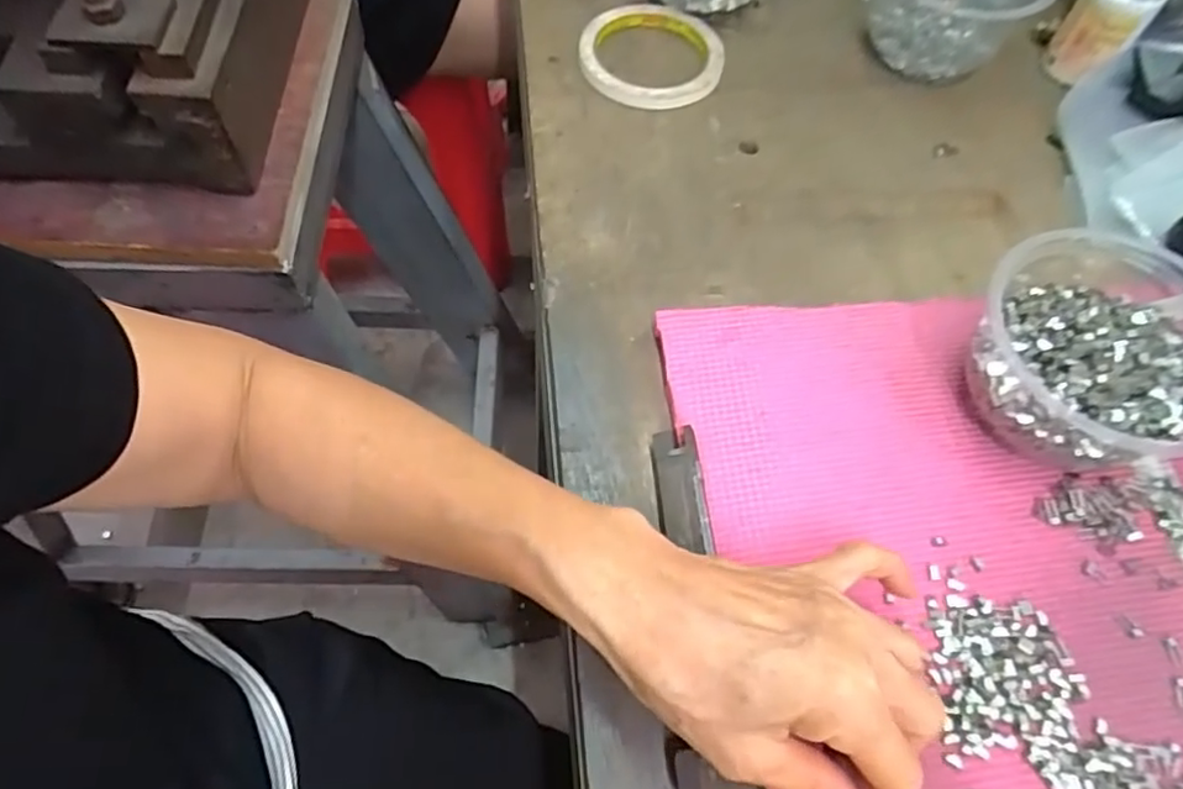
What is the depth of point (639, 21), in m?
0.49
